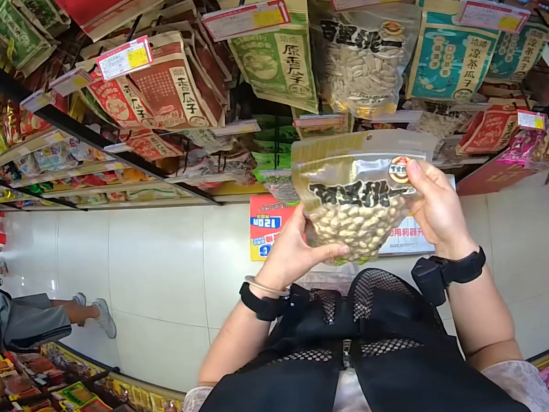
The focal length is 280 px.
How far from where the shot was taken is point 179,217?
60.66 inches

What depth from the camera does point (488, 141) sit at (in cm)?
57.5

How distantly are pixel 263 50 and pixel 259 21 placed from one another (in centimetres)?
13.4

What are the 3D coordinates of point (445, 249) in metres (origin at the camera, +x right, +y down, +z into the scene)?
(0.209, 0.058, 0.295)

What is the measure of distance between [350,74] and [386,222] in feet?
0.767

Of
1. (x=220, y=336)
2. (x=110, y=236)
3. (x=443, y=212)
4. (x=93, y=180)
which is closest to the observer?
(x=443, y=212)

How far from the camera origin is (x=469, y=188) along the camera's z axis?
3.399 ft

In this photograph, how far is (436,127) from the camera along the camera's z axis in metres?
0.608

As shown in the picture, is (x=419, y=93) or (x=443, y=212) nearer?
(x=443, y=212)

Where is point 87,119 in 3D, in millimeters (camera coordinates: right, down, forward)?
(-603, -244, 698)

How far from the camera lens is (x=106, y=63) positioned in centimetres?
29.0

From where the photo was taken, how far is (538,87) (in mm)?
629

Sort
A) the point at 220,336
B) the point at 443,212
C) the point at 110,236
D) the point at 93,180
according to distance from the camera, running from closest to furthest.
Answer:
the point at 443,212 < the point at 220,336 < the point at 93,180 < the point at 110,236

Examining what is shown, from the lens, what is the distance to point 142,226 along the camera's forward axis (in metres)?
1.568

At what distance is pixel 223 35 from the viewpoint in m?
0.276

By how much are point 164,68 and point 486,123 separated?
71.8cm

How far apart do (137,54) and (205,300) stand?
1.354m

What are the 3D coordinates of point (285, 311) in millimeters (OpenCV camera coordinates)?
(11, 154, 389)

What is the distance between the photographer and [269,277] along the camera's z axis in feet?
1.185

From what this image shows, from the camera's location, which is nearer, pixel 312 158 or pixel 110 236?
pixel 312 158

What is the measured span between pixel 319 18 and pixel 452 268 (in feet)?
1.327

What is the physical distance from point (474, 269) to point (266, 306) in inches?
10.74
